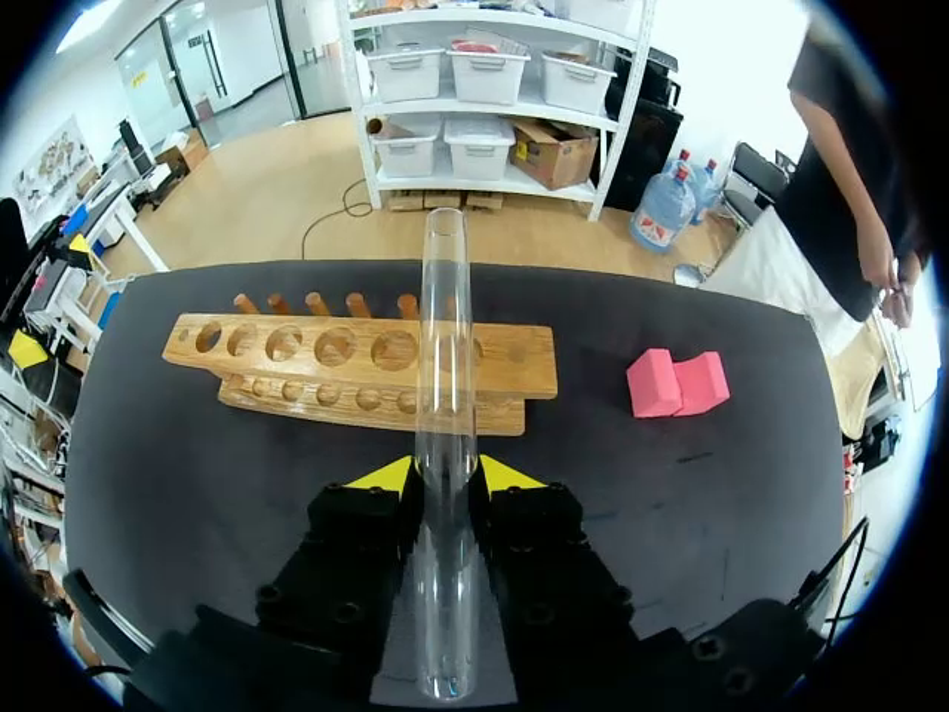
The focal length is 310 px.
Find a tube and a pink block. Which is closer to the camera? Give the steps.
Tube: at (447, 445), depth: about 9.7 cm
Pink block: at (650, 377), depth: about 19.3 cm
Depths: 9.7 < 19.3
Answer: tube
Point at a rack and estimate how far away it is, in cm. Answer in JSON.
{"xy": [366, 107], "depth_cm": 97.4}
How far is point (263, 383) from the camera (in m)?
0.208
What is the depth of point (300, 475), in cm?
19.0
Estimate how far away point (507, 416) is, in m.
0.199
